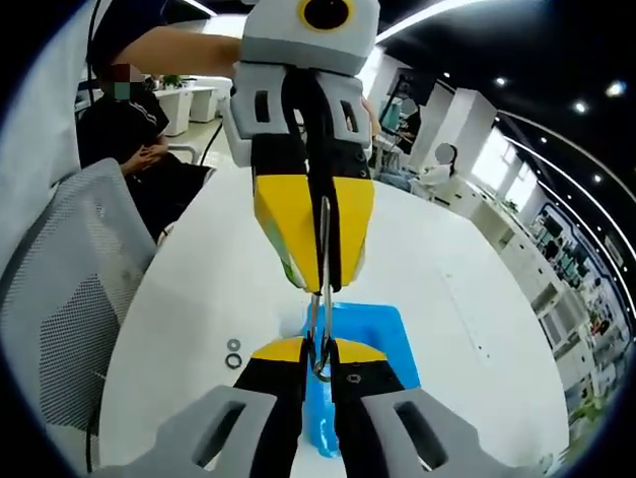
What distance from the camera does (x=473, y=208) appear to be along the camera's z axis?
241.5 centimetres

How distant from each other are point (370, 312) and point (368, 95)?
431.6cm

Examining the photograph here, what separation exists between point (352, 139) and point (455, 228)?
0.848m

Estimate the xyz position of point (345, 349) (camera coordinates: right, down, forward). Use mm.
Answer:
(13, 54, 94)

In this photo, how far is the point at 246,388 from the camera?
5.8cm

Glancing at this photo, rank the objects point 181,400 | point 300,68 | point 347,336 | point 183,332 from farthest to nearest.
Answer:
point 347,336, point 183,332, point 181,400, point 300,68

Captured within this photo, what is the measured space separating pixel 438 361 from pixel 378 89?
14.499ft

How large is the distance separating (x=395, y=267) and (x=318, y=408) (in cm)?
32.3

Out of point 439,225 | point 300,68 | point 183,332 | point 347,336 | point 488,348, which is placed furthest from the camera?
point 439,225

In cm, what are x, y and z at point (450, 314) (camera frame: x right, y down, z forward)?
(27.1, 15.3, 35.7)

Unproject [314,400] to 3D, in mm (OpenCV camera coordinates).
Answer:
(-4, 154, 162)

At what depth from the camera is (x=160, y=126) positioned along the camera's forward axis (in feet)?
2.350

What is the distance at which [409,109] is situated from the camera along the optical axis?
4.926 feet

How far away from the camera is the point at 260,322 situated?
243 millimetres

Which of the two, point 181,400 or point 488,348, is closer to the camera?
point 181,400

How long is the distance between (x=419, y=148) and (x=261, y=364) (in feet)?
15.560

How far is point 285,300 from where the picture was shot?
11.05 inches

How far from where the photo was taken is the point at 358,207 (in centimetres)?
9.1

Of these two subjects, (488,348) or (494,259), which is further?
(494,259)

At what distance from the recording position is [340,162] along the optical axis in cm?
9.5

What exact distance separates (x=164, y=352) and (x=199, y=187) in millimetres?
774

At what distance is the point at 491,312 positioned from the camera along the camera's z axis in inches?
15.97

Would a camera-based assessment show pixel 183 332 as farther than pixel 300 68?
Yes
